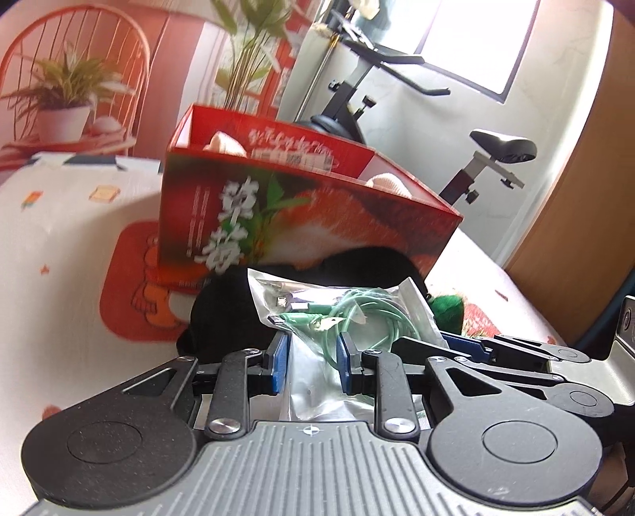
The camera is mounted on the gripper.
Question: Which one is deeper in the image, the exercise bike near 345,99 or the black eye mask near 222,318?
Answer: the exercise bike

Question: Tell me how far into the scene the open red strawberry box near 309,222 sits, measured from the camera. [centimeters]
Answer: 25.1 cm

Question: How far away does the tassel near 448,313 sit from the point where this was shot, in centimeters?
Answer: 28.0 cm

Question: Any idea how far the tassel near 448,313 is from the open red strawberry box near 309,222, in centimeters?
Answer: 17.0 cm

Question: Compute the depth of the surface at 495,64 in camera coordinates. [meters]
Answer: 0.964 m

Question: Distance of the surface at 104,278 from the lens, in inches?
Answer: 8.9 in

